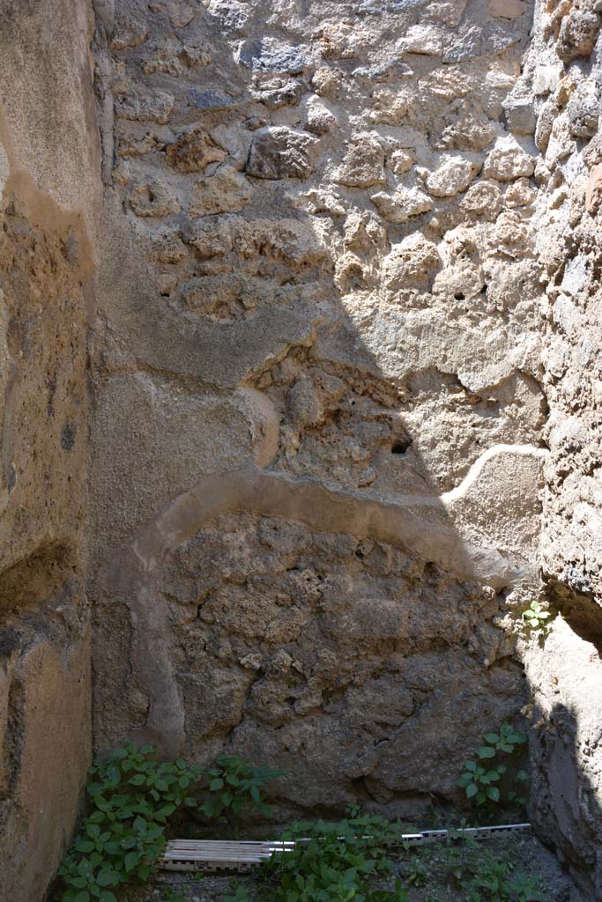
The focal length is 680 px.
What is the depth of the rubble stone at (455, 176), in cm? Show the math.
Endpoints: (432, 196), (470, 160)
Actual size ≈ 13.2 cm
Apparent size = √((470 - 432)² + (196 - 160)²) = 52 px
Distance from the camera = focal length · actual size / apparent size = 680 · 13.2 / 52 = 172.6 cm
